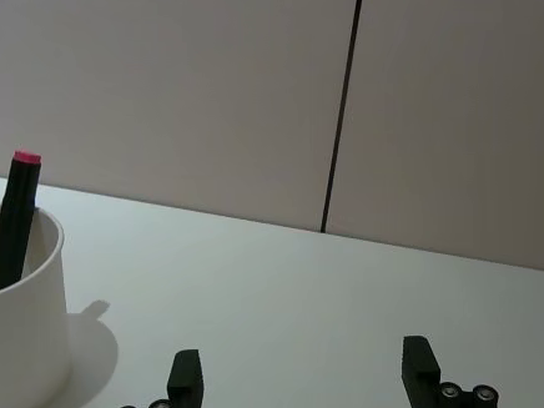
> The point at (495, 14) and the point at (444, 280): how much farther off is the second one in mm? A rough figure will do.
around 97 millimeters
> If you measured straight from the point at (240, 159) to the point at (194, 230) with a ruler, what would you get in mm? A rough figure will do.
around 83 millimeters
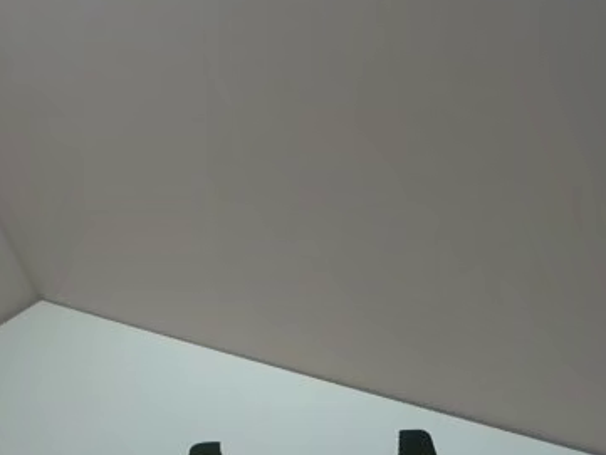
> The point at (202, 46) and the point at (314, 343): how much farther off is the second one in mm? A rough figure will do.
around 90 millimeters
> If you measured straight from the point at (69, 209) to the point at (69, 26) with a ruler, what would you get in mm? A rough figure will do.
around 234 millimeters
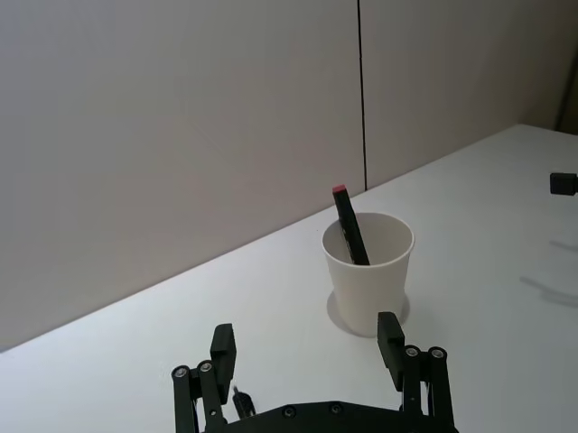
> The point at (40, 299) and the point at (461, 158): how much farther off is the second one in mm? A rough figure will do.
around 282 millimeters
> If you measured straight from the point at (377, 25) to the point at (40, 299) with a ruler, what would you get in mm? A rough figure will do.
around 565 millimeters
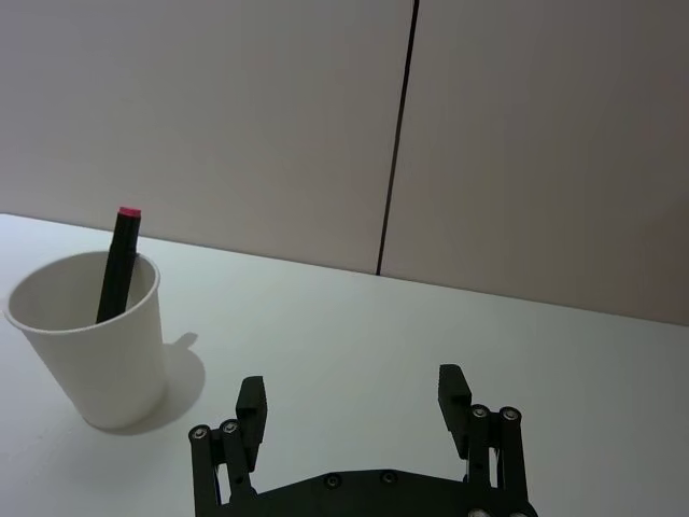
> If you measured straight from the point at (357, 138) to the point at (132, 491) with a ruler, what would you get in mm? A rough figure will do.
around 341 millimeters
